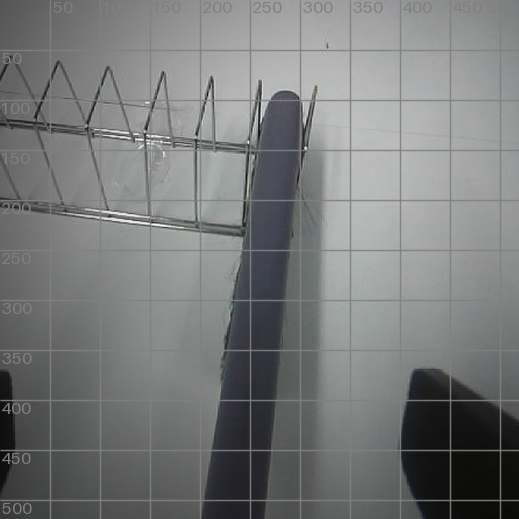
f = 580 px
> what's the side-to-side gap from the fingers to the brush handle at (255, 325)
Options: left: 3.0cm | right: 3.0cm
right: 3.0cm
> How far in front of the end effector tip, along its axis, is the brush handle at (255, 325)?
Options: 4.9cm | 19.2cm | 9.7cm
19.2cm
